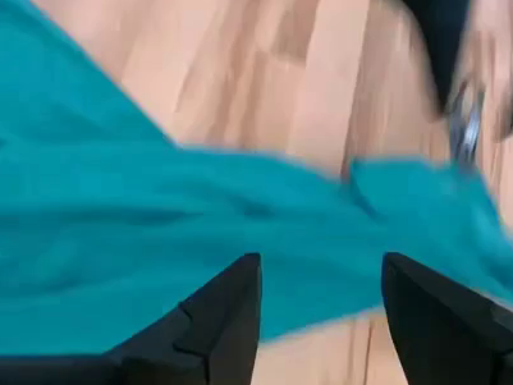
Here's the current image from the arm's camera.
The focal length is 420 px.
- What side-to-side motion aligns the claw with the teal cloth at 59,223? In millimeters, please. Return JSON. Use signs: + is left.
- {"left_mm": 158}
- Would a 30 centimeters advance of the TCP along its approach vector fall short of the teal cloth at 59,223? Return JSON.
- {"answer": false}
